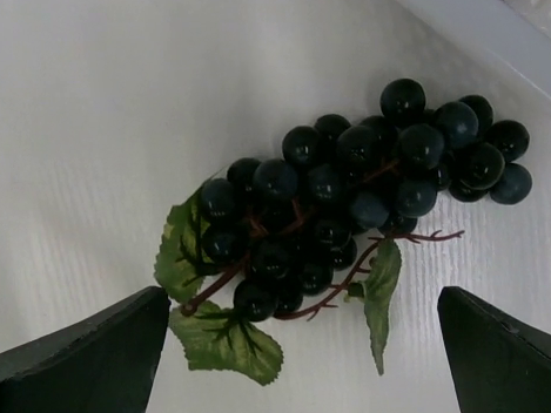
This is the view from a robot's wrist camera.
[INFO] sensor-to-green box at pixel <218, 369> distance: green box not found
